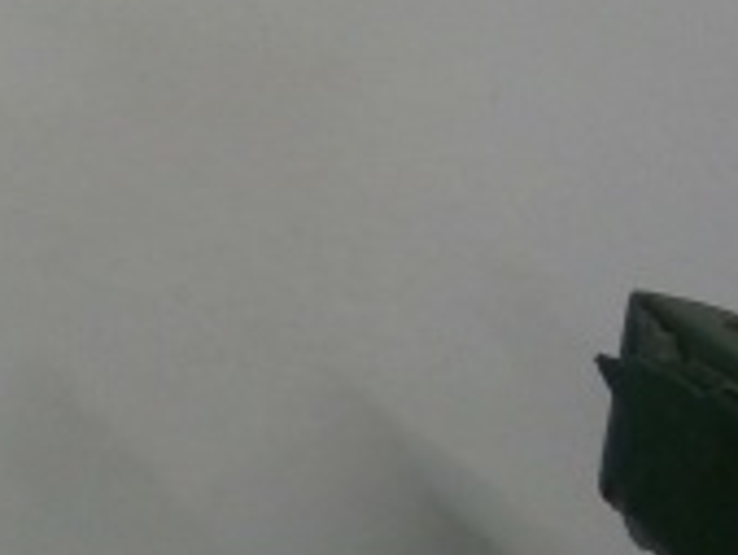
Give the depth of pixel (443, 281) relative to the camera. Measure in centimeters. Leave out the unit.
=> 14.1
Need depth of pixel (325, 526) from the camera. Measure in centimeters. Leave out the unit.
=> 11.9
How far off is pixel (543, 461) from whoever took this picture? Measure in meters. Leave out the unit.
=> 0.132
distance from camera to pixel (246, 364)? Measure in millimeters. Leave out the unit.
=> 126
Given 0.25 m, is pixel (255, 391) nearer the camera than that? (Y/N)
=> Y
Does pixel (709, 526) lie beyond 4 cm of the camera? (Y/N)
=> Y
